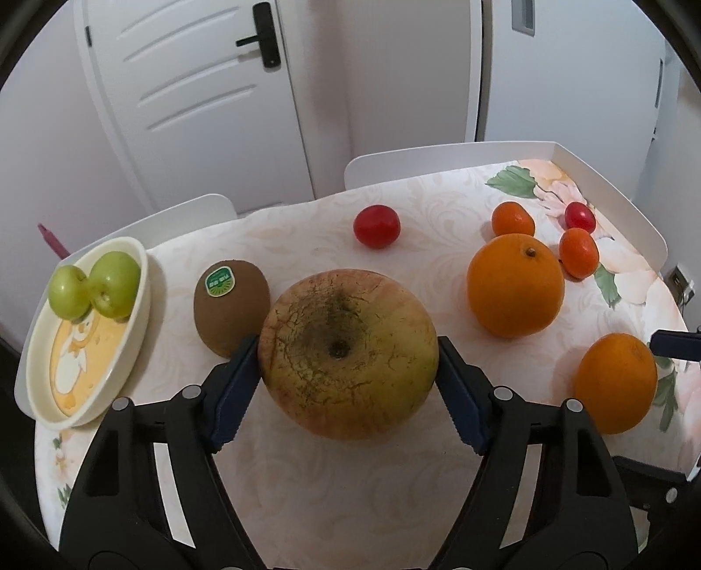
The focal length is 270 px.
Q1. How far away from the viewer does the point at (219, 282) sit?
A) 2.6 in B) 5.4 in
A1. B

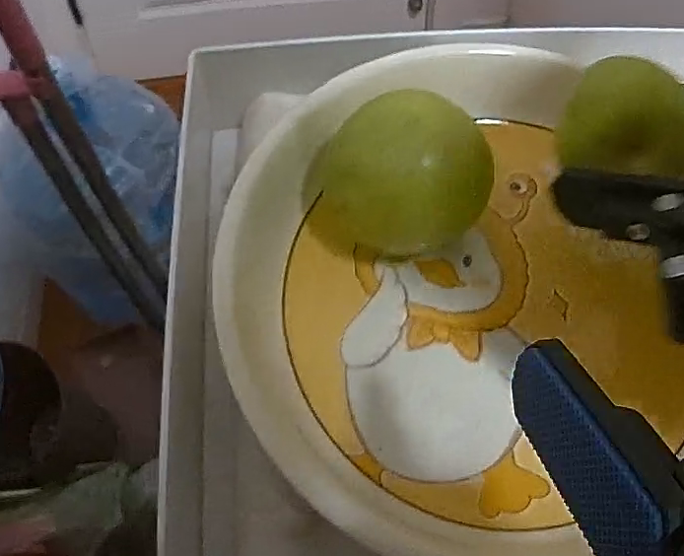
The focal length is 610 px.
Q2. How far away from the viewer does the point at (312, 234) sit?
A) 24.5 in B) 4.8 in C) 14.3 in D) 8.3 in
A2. D

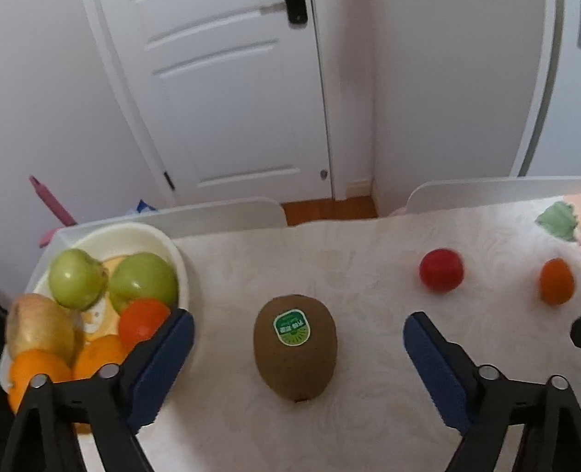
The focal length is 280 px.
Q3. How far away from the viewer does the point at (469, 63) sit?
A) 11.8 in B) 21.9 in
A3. A

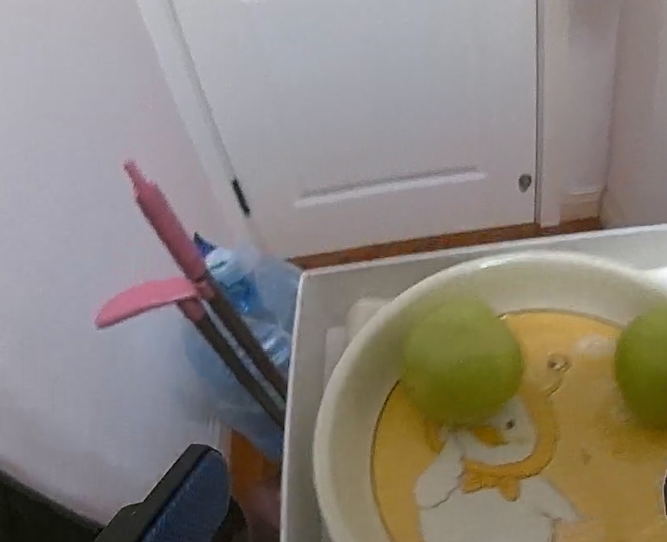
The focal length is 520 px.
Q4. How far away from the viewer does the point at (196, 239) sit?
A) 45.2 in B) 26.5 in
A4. A

